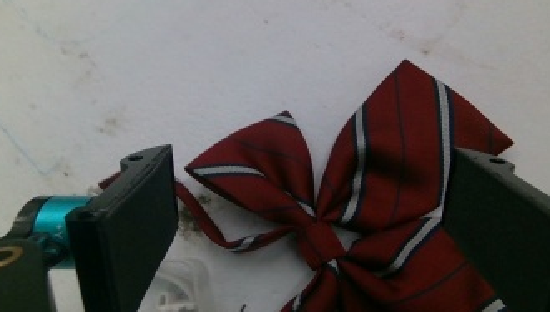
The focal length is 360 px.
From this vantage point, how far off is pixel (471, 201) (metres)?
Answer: Approximately 0.089 m
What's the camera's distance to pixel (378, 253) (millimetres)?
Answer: Approximately 143 mm
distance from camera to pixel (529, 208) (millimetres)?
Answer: Approximately 70 mm
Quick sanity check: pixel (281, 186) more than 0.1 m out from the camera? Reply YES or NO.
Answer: YES
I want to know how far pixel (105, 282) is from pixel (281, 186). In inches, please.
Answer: Approximately 4.0 in
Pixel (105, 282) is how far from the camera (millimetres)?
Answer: Approximately 68 mm
